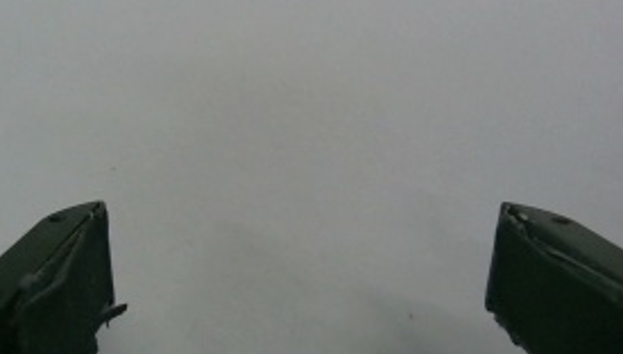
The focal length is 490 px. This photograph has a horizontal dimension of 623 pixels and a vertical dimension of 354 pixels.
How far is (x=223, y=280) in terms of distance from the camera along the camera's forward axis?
12.4 cm

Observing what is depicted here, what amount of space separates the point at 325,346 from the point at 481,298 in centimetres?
4.3

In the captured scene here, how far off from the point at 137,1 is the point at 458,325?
6.00 inches

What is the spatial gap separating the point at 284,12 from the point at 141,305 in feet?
0.379

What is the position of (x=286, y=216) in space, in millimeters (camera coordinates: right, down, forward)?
(-7, 11, 136)

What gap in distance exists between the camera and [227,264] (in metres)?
0.126

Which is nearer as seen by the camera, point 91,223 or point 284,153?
point 91,223

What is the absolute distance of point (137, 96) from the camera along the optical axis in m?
0.154

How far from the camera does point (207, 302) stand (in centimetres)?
12.0

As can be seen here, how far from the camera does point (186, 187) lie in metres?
0.138

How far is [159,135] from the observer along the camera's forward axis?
0.146m

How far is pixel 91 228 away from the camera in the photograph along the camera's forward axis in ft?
0.265

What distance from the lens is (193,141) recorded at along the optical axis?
0.146m

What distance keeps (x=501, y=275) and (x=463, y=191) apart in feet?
0.185

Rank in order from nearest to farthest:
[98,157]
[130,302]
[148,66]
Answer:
[130,302] → [98,157] → [148,66]

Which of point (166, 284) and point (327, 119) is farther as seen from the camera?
point (327, 119)

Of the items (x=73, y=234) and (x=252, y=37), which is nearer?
(x=73, y=234)

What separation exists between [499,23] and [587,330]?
139mm

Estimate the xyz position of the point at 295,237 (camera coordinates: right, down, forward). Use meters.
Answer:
(-0.005, 0.016, 0.133)

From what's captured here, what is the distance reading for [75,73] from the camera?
0.513 feet

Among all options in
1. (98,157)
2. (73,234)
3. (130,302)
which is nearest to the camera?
(73,234)

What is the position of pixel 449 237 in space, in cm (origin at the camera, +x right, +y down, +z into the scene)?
(3.7, 1.7, 13.8)

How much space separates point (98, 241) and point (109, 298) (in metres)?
0.012
